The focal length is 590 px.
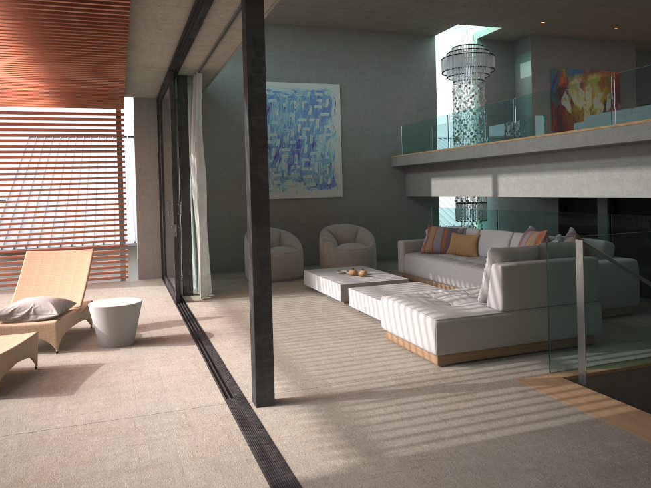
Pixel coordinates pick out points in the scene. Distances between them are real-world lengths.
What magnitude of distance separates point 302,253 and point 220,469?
6270 mm

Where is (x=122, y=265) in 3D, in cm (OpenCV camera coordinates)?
(-331, 34, 969)

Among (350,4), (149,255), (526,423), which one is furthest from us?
(149,255)

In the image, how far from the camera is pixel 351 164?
1077 cm

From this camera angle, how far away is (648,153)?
6018 millimetres

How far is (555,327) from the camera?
4.36 meters

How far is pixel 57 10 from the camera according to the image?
13.9 ft

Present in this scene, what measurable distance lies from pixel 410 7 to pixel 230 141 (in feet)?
12.3

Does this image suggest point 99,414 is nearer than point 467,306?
Yes

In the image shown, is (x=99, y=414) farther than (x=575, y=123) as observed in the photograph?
No

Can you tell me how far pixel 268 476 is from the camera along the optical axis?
2.95m

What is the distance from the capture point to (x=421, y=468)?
298cm

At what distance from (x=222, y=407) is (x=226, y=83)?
7.15m

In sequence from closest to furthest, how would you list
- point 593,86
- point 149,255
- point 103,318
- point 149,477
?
point 149,477 → point 103,318 → point 593,86 → point 149,255

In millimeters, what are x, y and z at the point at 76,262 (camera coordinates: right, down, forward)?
(-2619, 192, 6252)

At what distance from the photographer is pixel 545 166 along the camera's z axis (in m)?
7.50

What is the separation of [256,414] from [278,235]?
5.97 m

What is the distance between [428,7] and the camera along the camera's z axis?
30.5ft

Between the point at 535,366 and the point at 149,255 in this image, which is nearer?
the point at 535,366

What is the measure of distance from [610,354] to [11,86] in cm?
720

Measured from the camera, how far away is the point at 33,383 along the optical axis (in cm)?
453

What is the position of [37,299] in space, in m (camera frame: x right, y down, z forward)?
(-2.66, 0.51, 5.52)

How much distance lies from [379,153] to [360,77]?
4.80ft
